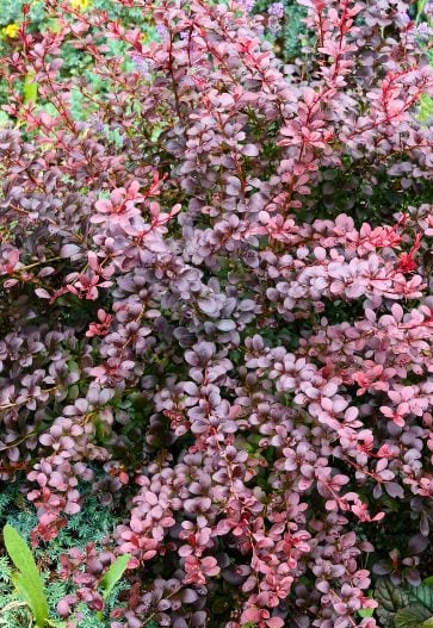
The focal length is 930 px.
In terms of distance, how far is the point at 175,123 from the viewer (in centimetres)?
239

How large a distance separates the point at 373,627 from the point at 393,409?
469 millimetres

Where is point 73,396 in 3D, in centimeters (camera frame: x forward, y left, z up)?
(224, 34, -20)

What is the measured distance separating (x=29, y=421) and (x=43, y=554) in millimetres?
338

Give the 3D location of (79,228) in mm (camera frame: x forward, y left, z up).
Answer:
(2260, 333, 209)

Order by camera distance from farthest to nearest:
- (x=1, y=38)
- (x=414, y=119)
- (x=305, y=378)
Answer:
1. (x=1, y=38)
2. (x=414, y=119)
3. (x=305, y=378)

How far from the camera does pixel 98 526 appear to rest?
243 cm

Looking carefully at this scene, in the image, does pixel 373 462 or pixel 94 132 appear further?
pixel 94 132

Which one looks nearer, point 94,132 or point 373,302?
point 373,302

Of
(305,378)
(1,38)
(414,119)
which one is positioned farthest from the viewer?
(1,38)

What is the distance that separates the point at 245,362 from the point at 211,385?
0.24m

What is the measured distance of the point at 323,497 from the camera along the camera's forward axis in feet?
7.29

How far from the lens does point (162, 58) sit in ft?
7.50

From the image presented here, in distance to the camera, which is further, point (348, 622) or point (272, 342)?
point (272, 342)

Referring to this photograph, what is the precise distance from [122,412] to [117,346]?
209 millimetres

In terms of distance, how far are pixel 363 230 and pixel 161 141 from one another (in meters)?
0.68

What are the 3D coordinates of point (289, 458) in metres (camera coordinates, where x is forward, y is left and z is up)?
(1.99, -0.16, -0.31)

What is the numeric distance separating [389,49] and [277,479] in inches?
45.8

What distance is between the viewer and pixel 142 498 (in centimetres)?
205

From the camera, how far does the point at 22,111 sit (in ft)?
7.98

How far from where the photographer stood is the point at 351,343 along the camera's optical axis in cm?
211

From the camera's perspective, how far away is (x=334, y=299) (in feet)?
7.70

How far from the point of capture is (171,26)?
7.04 feet
